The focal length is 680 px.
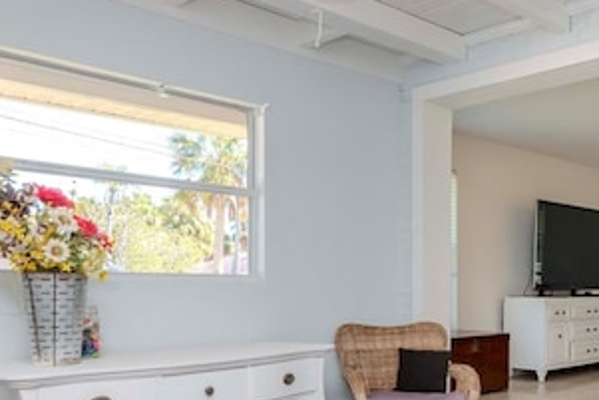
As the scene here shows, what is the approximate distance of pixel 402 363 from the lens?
11.8 ft

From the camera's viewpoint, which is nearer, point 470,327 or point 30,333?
point 30,333

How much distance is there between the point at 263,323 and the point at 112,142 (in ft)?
3.78

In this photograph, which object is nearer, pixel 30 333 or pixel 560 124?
pixel 30 333

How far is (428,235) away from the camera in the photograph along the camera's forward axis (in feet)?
13.9

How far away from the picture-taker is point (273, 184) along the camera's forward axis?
148 inches

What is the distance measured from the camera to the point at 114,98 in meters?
3.40

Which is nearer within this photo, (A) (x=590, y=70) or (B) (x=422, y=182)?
(A) (x=590, y=70)

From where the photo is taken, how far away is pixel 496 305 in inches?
264

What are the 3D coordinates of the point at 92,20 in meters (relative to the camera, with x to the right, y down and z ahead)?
(-0.87, -0.76, 3.28)

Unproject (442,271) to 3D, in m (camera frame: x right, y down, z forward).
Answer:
(0.93, 0.46, 4.30)

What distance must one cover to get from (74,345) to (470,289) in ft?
14.8

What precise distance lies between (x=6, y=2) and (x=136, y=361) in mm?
1526

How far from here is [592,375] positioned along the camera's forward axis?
6.59 meters

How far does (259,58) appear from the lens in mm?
3803

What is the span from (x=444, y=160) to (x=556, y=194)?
363 cm

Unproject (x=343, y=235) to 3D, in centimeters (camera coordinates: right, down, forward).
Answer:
(27, 22, 401)

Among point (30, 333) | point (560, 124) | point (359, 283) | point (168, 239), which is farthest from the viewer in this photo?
point (560, 124)

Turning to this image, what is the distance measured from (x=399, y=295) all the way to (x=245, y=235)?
1116 mm

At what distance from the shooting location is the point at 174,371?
8.85 feet

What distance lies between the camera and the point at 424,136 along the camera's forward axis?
14.1ft

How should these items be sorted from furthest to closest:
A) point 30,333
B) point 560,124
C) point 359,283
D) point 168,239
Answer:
point 560,124 > point 359,283 > point 168,239 > point 30,333

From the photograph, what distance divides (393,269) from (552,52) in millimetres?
1584
